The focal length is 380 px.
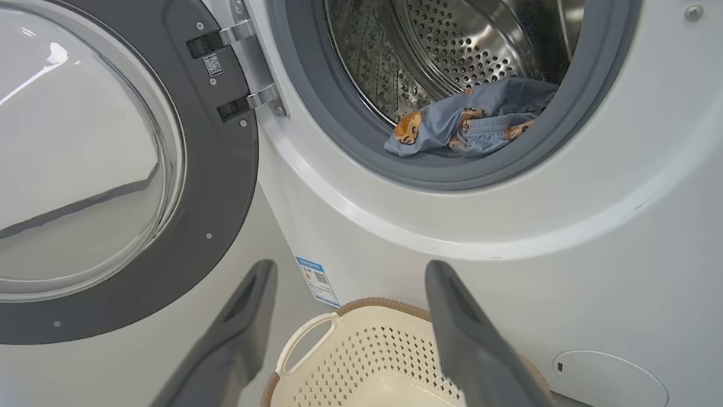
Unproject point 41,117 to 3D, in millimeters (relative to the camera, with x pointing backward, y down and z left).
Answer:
(-297, -74, 274)

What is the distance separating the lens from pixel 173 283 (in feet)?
1.43

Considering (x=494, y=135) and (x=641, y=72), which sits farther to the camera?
(x=494, y=135)

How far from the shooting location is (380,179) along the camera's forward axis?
16.65 inches

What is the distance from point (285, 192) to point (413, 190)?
0.661ft

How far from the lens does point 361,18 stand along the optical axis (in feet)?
1.87

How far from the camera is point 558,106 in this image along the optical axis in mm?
274

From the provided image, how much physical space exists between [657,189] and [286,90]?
351 millimetres

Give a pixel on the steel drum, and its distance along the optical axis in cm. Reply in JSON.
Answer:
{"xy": [462, 28], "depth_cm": 56.8}

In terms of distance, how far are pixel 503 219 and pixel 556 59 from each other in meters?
0.32

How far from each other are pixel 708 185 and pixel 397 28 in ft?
1.61

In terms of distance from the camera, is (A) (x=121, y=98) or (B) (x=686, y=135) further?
(A) (x=121, y=98)

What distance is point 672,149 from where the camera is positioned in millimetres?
246

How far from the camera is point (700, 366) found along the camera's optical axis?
305mm

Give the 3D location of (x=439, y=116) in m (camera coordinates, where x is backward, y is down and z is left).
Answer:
(-0.408, -0.092, -0.084)

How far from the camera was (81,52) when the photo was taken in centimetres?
29.9

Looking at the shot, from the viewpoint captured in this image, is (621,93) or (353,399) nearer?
(621,93)

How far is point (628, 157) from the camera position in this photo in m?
0.27
